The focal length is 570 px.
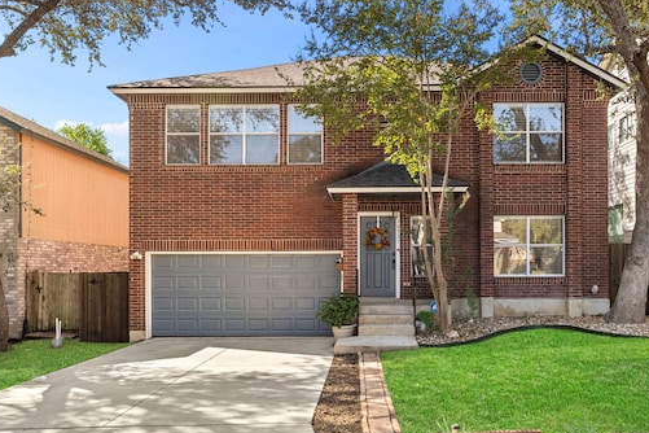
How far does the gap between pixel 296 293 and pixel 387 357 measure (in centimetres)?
416

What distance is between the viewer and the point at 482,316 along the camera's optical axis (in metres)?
12.8

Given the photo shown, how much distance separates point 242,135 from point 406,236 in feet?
15.0

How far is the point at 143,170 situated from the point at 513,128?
8849 mm

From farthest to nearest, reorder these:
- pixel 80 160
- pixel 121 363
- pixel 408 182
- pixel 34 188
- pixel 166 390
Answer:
pixel 80 160 > pixel 34 188 > pixel 408 182 > pixel 121 363 > pixel 166 390

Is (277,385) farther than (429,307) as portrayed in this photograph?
No

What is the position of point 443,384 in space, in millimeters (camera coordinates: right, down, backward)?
(1534, 2158, -7174)

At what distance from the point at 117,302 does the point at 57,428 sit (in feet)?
25.6

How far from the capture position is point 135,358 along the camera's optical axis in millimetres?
10692

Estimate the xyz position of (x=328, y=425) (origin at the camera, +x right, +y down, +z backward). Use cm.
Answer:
(4, 222, -598)

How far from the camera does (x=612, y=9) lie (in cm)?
1041

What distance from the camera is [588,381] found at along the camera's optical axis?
6703mm

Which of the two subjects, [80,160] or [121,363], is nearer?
[121,363]

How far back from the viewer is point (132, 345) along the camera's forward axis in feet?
41.5

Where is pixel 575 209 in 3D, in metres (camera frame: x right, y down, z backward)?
(5.81, -0.17, -12.81)

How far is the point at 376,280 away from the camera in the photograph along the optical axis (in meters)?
13.3

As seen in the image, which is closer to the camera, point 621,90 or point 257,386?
point 257,386

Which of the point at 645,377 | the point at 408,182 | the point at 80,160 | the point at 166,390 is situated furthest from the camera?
the point at 80,160

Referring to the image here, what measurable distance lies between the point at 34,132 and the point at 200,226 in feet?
16.6

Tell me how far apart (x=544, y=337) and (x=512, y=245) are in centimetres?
344

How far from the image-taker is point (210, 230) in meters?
13.6

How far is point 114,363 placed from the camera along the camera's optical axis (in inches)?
402

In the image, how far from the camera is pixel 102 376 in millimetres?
8978
